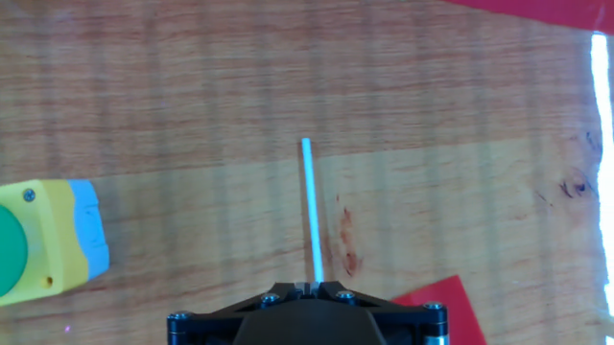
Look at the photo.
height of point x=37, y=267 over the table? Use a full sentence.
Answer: Measured up from the table, point x=37, y=267 is at 0.069 m.
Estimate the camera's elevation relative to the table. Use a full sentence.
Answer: The camera is 0.325 m above the table.
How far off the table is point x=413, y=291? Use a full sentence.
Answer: Relative to the table, the height of point x=413, y=291 is 0.000 m.
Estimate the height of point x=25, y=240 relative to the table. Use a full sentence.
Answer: Measured up from the table, point x=25, y=240 is at 0.083 m.
